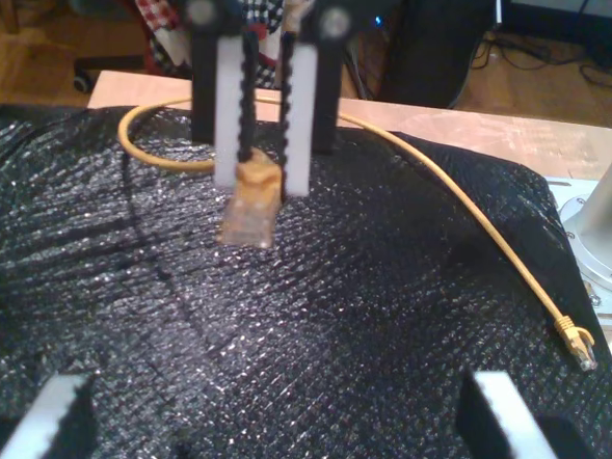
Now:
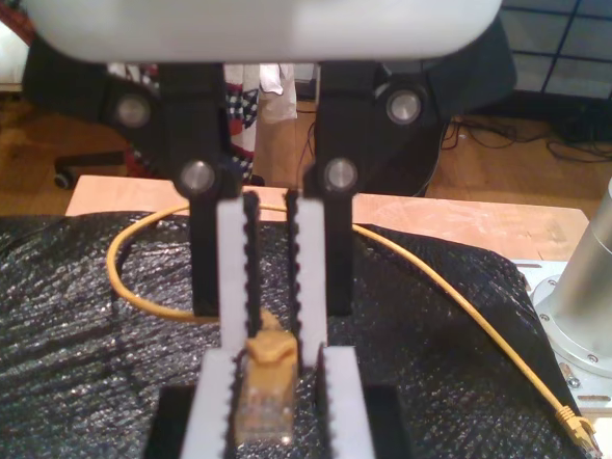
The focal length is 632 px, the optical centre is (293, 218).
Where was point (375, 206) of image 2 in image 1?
[402, 116]
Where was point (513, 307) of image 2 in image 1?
[541, 222]
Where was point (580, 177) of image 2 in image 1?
[611, 103]
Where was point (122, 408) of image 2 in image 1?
[144, 297]
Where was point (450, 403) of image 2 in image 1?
[470, 310]
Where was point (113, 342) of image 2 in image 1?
[136, 234]
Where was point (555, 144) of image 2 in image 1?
[588, 69]
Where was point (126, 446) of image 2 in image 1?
[148, 332]
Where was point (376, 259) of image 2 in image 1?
[403, 166]
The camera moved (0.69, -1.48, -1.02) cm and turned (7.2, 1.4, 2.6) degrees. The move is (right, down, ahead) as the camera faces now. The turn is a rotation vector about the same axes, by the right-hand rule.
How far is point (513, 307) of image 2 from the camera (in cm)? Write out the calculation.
Match in image 1: (541, 222)
Lens distortion: small
Without the rotation = (541, 222) rotated by (-7.2, -1.4, -2.6) degrees = (527, 291)
Shift in y = 291 - 307 = -16 px
Pixels from centre = 291 - 218 = 73 px
Depth = (focal length * move down - pixels from centre * move ahead) / shift = (632 * (-1.48) - 73 * (-1.02)) / (-16) = (-935.36 - (-74.46)) / (-16) = -860.9 / (-16) = 53.8 cm
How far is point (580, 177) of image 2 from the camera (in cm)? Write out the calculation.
Match in image 1: (611, 103)
Lens distortion: small
Without the rotation = (611, 103) rotated by (-7.2, -1.4, -2.6) degrees = (583, 171)
Shift in y = 171 - 177 = -6 px, too small to triangulate
Depth ≈ 232.1 cm
